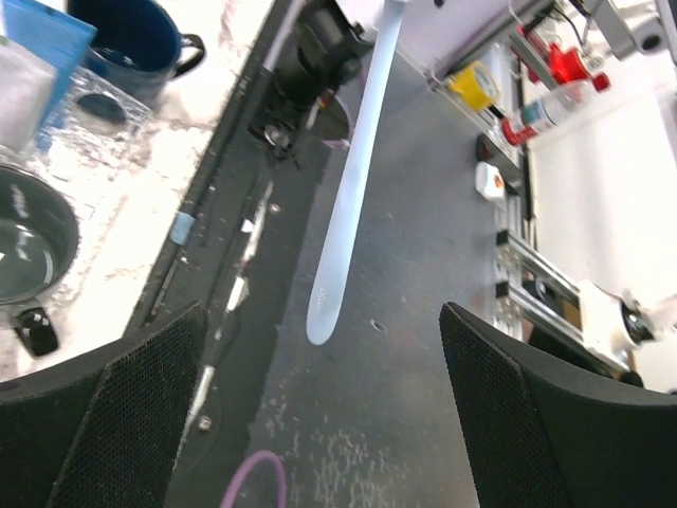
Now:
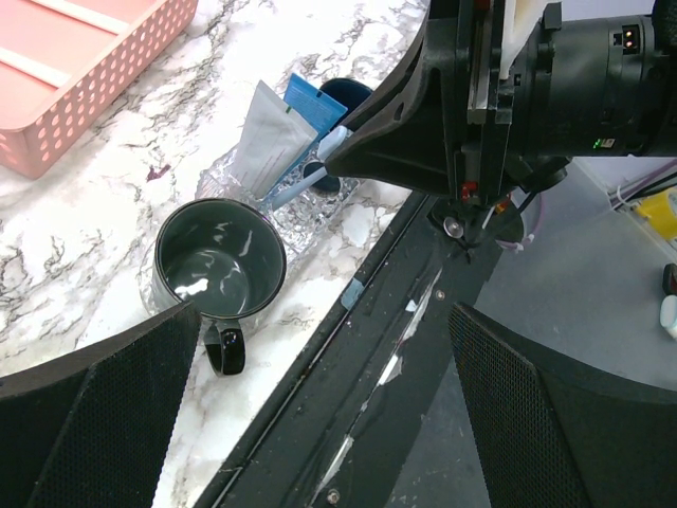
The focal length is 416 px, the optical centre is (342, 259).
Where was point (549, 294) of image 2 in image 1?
[380, 184]
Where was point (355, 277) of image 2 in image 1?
[181, 210]
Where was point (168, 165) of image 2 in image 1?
out of view
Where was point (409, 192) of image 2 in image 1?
[224, 105]
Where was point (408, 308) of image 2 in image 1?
[244, 229]
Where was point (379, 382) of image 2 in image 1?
[228, 308]
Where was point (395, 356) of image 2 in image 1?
[239, 279]
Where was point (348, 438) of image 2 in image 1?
[208, 368]
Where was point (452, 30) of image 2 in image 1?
moved
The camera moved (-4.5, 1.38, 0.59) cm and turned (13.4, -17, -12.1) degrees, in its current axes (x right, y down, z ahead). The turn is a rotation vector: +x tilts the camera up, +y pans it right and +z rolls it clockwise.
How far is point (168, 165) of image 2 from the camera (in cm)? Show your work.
In image 1: out of view, so can't triangulate
Depth ≈ 39.2 cm
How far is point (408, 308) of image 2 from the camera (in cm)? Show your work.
In image 1: (244, 229)
Lens distortion: small
Without the rotation = (244, 229) rotated by (-13.4, 17, 12.1) degrees = (367, 320)
Parallax in x = 367 − 408 = -41 px
Pixels from centre = 367 − 342 = 25 px
Depth = (focal length × move right − pixels from centre × move ahead) ÷ parallax = (416 × (-4.5) − 25 × 0.59) ÷ (-41) = (-1872 − 14.75) ÷ (-41) = -1886.75 ÷ (-41) = 46.0 cm
